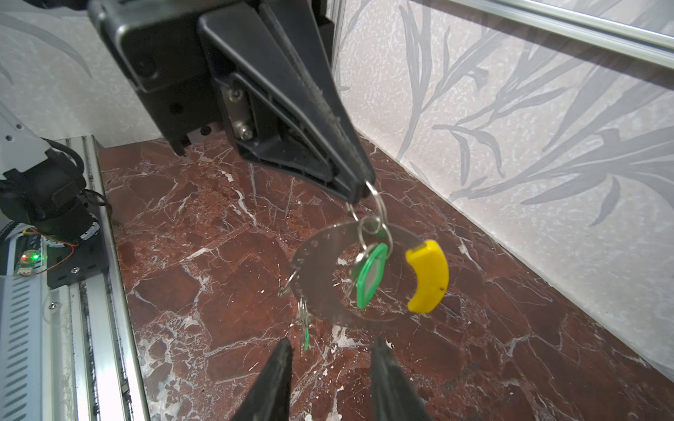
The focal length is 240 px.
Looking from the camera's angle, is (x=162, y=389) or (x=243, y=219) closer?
(x=162, y=389)

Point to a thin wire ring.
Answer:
(379, 208)

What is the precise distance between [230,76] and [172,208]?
497mm

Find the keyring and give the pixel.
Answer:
(316,277)

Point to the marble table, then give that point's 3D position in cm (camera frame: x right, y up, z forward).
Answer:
(204,225), at (-25.1, -2.6, 48.0)

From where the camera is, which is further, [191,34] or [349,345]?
[349,345]

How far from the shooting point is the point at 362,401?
0.331 meters

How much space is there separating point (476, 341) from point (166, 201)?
65.1cm

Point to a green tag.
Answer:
(370, 277)

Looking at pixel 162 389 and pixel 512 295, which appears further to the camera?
pixel 512 295

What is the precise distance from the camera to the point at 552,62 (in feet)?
1.454

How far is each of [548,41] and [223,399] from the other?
76.7cm

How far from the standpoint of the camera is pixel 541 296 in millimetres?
495

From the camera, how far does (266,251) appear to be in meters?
0.464

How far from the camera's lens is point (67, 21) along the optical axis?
1.563 feet

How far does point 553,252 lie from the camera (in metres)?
0.531

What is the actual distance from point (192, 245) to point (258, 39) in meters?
0.444

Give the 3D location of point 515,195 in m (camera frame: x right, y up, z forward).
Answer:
(0.440, 0.036, 0.558)

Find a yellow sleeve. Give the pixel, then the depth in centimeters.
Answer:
[428, 277], 12.5 centimeters

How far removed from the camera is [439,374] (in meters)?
0.368

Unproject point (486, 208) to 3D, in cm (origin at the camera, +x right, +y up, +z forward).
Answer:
(41.1, 0.9, 61.5)

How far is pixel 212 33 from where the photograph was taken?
83 millimetres
